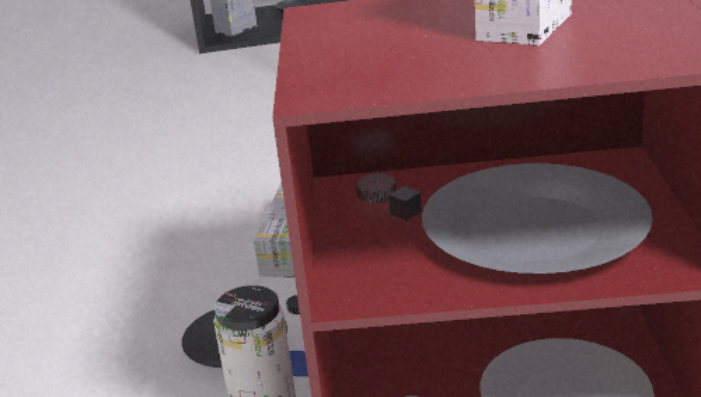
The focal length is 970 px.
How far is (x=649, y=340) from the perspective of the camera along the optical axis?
4.036ft

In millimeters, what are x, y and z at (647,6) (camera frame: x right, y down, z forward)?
(297, -193, 1000)

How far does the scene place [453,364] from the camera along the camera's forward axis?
122.0 centimetres

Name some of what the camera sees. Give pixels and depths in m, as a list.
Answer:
- cube [405, 202]: 1.094 m
- jar [254, 352]: 1.114 m
- plate [537, 218]: 1.076 m

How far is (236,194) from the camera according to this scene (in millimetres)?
1709

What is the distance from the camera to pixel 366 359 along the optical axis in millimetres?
1242

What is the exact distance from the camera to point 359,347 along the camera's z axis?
1.266m

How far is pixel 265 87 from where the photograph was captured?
2.156 metres

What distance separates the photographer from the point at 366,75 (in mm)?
907

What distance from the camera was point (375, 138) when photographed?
1.199 meters

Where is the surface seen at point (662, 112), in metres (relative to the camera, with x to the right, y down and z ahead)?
(0.352, -0.096, 1.122)
